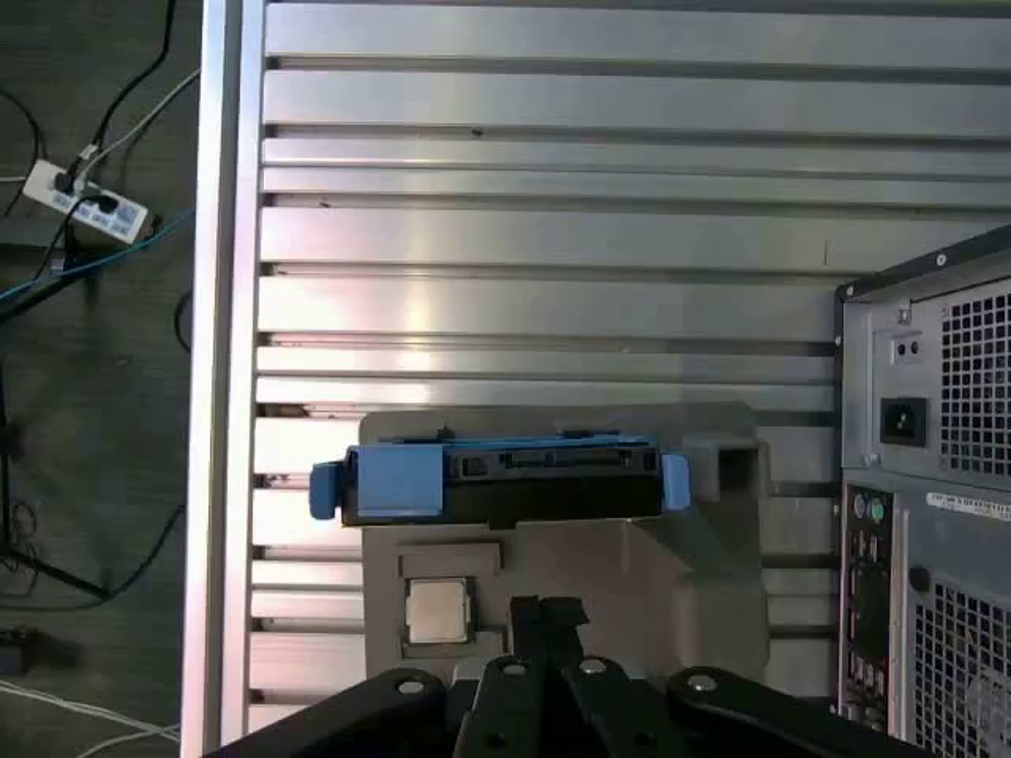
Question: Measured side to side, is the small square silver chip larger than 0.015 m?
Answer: Yes

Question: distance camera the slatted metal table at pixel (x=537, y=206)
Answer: 0.360 m from the camera.

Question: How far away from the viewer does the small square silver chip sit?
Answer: Maybe 0.331 m.

